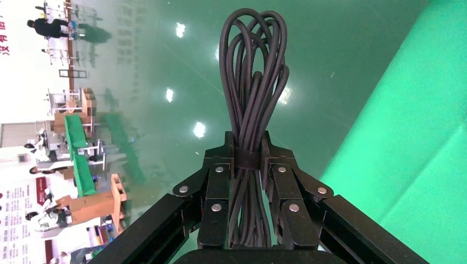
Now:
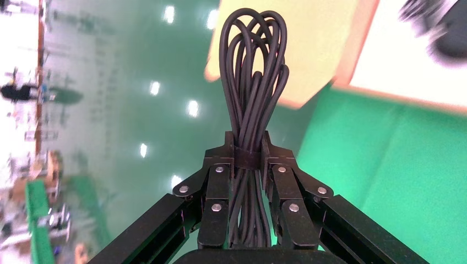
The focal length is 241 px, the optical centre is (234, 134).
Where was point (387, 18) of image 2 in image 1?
out of view
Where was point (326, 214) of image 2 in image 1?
on the gripper
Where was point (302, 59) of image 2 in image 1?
out of view
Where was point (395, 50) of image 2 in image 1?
out of view
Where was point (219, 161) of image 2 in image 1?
on the gripper
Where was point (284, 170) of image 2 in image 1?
on the gripper
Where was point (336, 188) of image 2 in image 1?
[448, 77]
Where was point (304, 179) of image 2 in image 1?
on the gripper
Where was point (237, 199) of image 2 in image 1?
moved
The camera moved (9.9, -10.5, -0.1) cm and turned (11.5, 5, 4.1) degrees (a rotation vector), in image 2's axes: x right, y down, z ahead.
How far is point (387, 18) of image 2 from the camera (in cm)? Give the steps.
In image 1: out of view, so can't triangulate
Depth ≈ 27.9 cm
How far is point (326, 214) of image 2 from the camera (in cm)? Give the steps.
In image 1: it moves with the camera, so can't triangulate
Depth ≈ 10.1 cm
